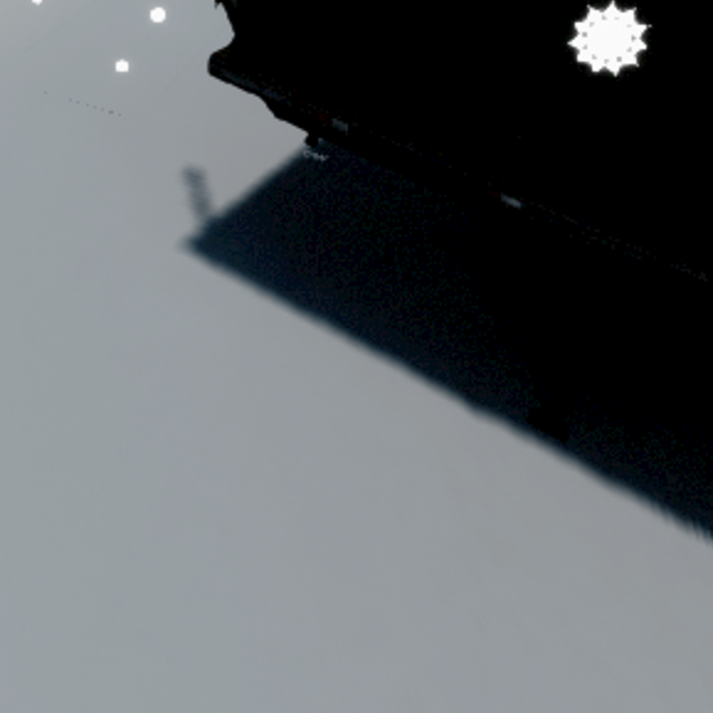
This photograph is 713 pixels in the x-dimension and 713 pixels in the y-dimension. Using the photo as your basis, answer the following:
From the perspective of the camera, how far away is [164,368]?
4.62m

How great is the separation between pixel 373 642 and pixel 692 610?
1.66 meters

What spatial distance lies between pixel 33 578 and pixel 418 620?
1.77 m

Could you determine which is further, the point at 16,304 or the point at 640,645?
the point at 16,304

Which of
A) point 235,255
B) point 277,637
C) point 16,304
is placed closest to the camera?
point 277,637

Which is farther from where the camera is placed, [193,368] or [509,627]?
[193,368]

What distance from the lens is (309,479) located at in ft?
14.4

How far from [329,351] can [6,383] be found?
1908 mm

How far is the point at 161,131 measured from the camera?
625cm

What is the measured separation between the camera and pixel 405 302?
18.0 ft

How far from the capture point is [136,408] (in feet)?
14.5

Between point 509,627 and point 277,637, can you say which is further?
point 509,627

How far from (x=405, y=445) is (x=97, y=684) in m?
1.99

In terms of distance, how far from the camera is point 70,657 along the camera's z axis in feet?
11.6

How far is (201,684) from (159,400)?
4.85 ft

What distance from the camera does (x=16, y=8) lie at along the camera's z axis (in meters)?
7.20

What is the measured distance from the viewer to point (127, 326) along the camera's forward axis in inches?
188

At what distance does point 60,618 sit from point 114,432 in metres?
0.97

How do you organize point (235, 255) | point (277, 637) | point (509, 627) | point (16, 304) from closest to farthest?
1. point (277, 637)
2. point (509, 627)
3. point (16, 304)
4. point (235, 255)

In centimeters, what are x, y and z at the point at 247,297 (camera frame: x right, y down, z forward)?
(-73, -42, 519)

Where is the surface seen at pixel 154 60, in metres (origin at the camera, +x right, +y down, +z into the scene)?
(-1.95, -2.85, 7.04)

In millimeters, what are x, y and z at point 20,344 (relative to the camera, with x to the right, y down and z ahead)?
(-1972, -89, 4511)

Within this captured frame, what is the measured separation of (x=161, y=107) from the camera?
21.4ft
